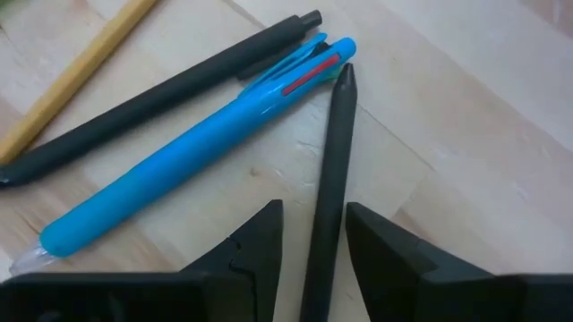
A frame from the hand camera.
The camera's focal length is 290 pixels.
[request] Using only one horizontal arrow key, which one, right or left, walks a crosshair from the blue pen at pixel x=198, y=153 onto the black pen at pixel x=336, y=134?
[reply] right
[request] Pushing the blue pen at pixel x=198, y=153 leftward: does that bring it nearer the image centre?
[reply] no
